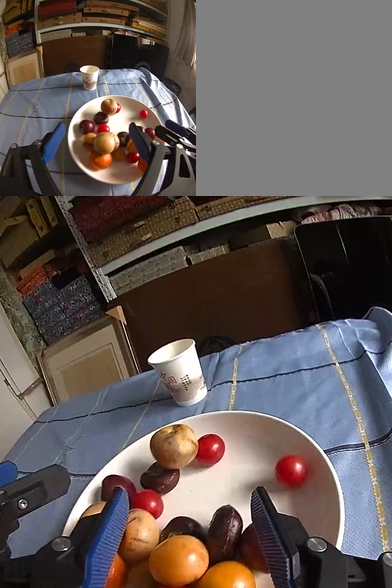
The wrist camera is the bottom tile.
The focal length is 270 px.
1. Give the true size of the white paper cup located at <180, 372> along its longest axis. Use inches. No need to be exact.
4 inches.
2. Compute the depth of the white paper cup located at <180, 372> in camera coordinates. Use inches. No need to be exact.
14 inches.
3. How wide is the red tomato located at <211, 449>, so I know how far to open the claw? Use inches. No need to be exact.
1 inch.
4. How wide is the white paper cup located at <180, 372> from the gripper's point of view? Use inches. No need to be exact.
2 inches.
